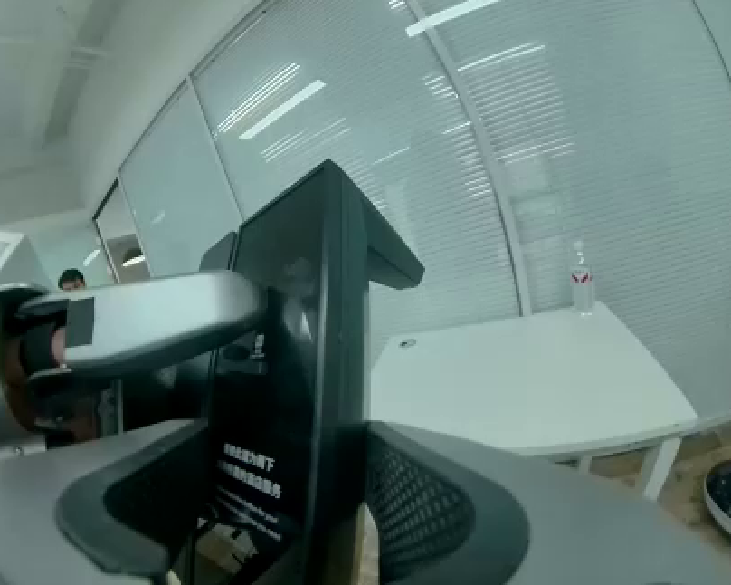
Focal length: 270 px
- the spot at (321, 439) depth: 8.9cm.
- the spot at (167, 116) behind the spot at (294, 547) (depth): 113.9cm.
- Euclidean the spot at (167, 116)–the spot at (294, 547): 200.5cm.
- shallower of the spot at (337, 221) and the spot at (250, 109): The spot at (337, 221).
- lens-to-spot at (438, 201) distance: 100.4cm.
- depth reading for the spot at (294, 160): 110.7cm.
